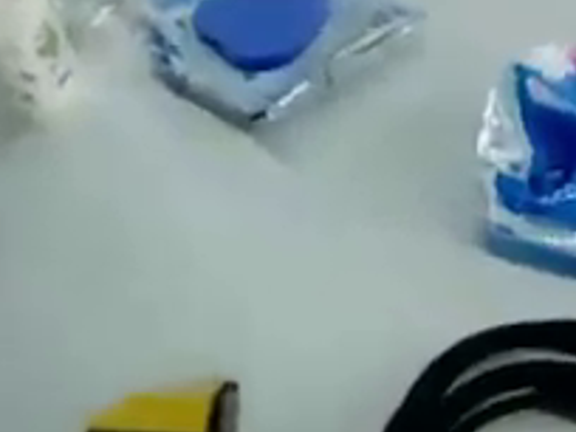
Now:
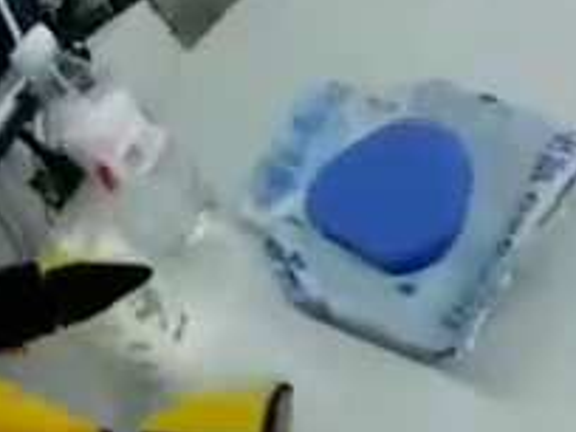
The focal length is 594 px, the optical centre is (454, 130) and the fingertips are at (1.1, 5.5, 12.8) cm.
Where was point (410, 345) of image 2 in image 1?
[234, 110]
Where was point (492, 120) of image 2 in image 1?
out of view
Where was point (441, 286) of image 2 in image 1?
[272, 81]
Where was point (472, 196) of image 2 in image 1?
[320, 35]
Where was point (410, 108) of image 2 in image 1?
out of view
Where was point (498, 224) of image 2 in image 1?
[329, 49]
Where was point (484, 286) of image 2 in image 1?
[303, 79]
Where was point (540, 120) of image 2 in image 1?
out of view
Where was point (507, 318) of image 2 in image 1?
[314, 113]
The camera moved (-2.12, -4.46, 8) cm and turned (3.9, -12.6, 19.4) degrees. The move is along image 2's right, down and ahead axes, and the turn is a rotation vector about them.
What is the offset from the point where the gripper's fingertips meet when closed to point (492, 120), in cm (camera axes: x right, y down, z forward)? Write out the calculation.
In image 1: out of view, so can't triangulate
Depth ≈ 27.0 cm
Right of the camera = (x − centre x) × depth / focal length = (492 − 454) × 27.0 / 594 = 1.7 cm
Down from the camera = (y − centre y) × depth / focal length = (120 − 130) × 27.0 / 594 = -0.5 cm
From the fingertips = (right, down, depth) − fingertips = (1.7, -0.5, 27.0) − (1.1, 5.5, 12.8) = (0.6, -6.0, 14.2) cm
Between the fingers? no
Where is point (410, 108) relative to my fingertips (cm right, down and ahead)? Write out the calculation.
In image 1: out of view, so can't triangulate
Depth ≈ 31.6 cm
Right of the camera = (x − centre x) × depth / focal length = (410 − 454) × 31.6 / 594 = -2.3 cm
Down from the camera = (y − centre y) × depth / focal length = (108 − 130) × 31.6 / 594 = -1.2 cm
From the fingertips = (right, down, depth) − fingertips = (-2.3, -1.2, 31.6) − (1.1, 5.5, 12.8) = (-3.4, -6.7, 18.8) cm
Between the fingers? no
